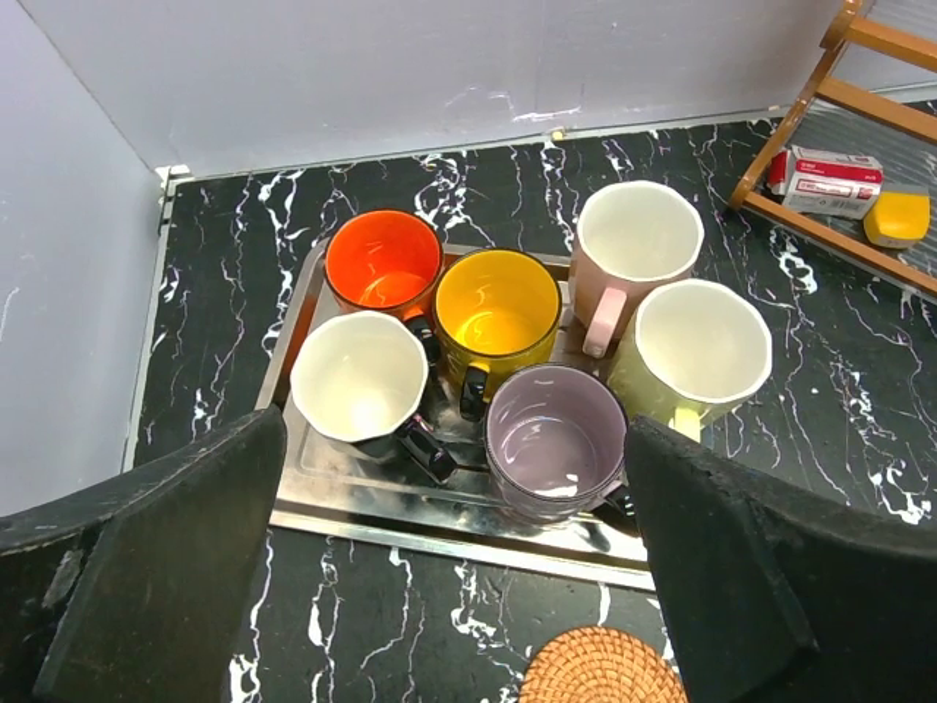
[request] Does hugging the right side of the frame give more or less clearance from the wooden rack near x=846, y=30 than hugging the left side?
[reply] Less.
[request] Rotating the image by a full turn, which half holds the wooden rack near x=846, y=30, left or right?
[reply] Right.
